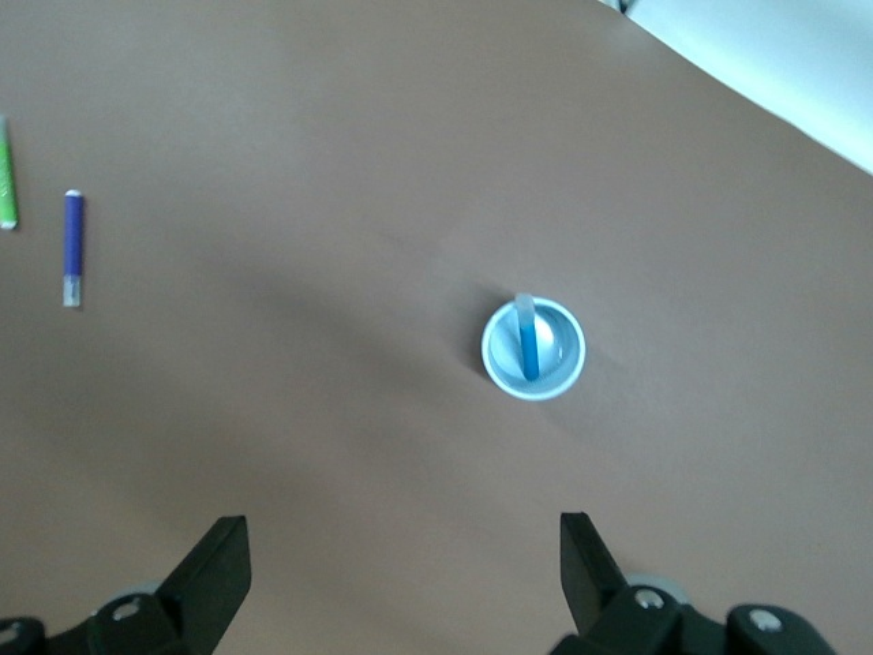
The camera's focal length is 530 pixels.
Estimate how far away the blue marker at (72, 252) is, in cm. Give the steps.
Physical size ≈ 13.2 cm
Edges: (71, 306), (74, 190)
Apparent size = sqrt((74 - 71)^2 + (306 - 190)^2) = 116 px
Depth = focal length * physical size / apparent size = 530 * 13.2 / 116 = 60.3 cm
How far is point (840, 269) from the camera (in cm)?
53.0
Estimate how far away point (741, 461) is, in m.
0.540
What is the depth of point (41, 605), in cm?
61.4
